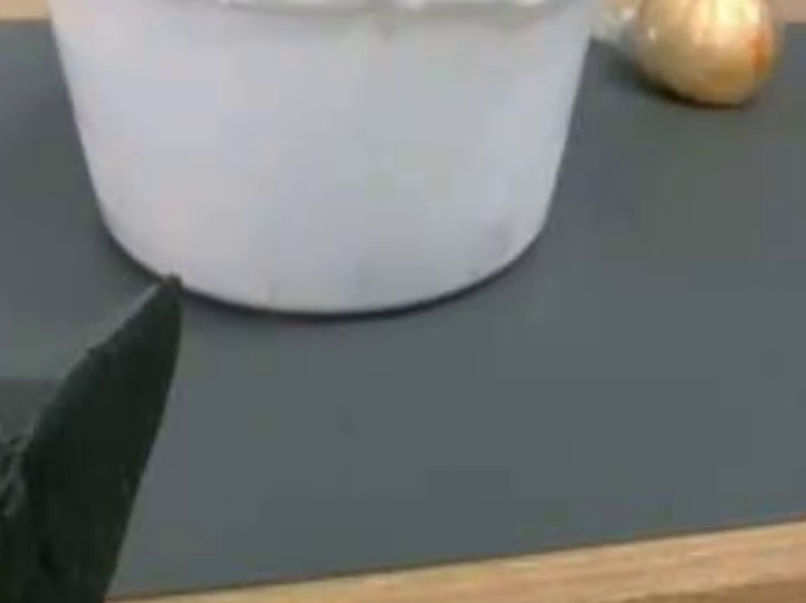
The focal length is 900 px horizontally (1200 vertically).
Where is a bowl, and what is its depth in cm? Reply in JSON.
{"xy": [318, 65], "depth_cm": 28.4}
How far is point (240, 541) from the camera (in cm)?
25.2
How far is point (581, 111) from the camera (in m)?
0.495
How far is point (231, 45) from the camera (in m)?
0.281
